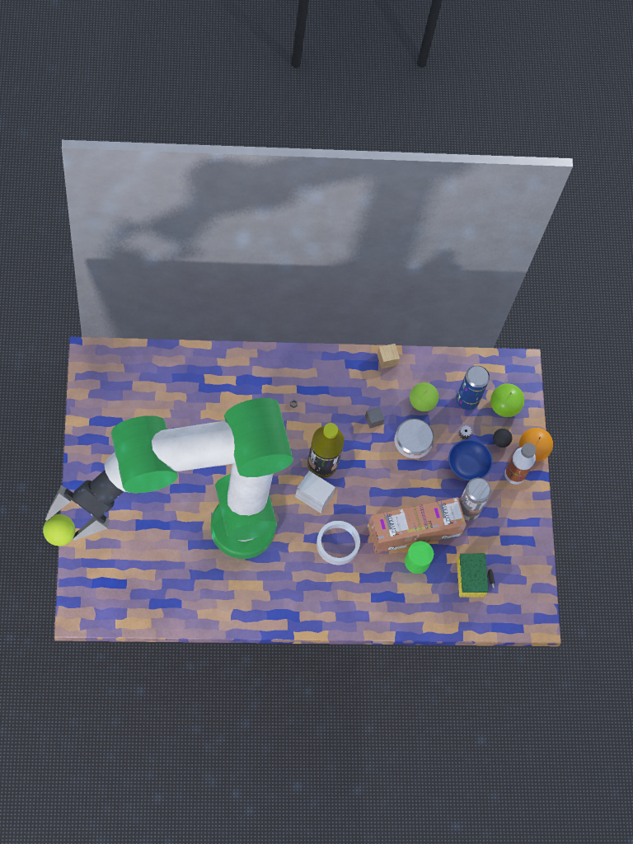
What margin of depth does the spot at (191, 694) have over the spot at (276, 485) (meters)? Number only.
0.55
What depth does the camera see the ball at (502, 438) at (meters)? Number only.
3.61
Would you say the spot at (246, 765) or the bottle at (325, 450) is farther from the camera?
spot at (246, 765)
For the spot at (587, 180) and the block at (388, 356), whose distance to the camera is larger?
spot at (587, 180)
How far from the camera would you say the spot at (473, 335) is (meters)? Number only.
4.29
